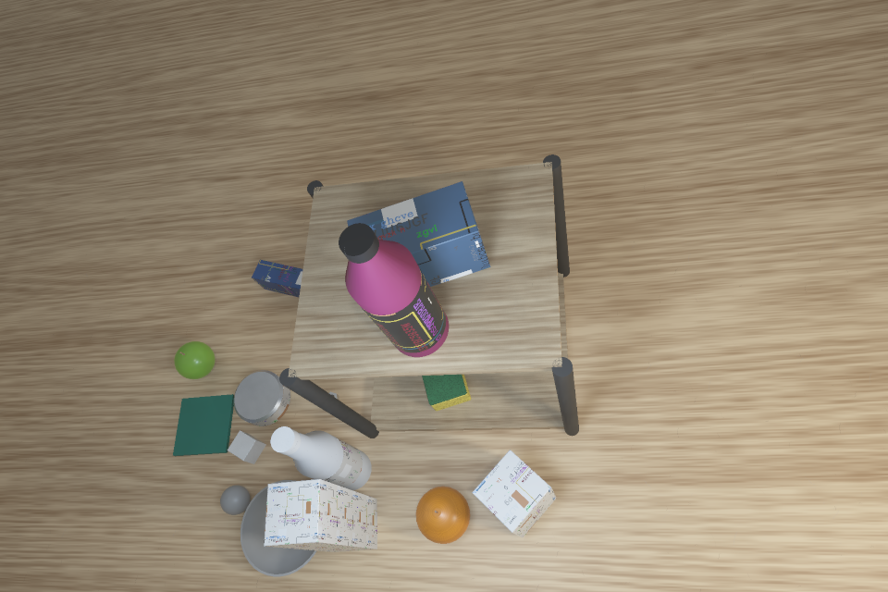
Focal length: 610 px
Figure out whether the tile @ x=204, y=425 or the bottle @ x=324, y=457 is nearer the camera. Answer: bottle
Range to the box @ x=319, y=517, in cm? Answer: 69
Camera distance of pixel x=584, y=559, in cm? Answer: 80
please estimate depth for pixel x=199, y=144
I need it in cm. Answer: 127
